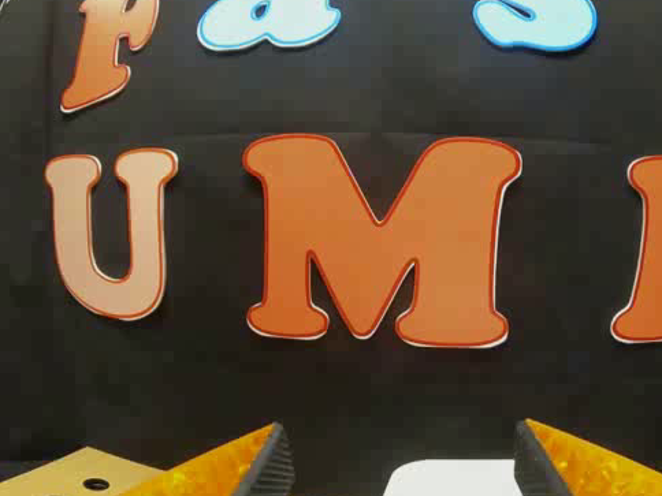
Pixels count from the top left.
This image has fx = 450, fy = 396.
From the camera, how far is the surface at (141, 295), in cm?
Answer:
The depth is 62 centimetres.
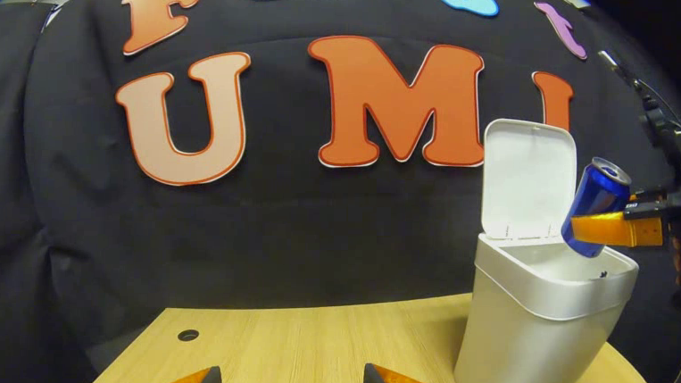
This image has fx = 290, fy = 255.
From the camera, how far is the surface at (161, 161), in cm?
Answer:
The depth is 32 centimetres.
